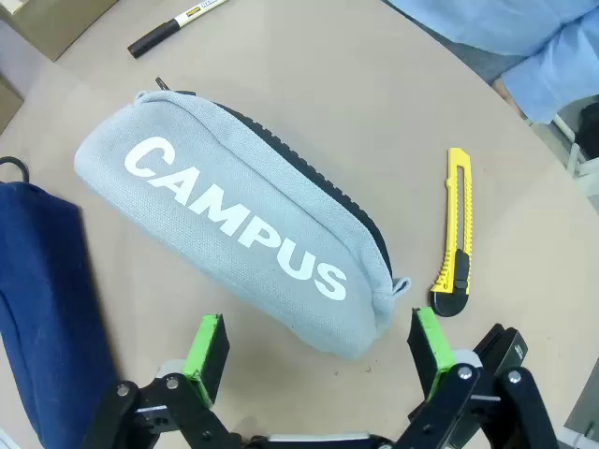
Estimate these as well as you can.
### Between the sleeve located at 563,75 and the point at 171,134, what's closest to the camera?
The point at 171,134

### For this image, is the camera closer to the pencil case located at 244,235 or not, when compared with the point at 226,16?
Yes

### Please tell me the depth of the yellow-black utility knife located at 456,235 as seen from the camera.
~266 mm

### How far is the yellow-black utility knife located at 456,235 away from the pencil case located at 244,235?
~183 mm

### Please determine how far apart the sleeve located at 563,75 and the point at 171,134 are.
~413 mm

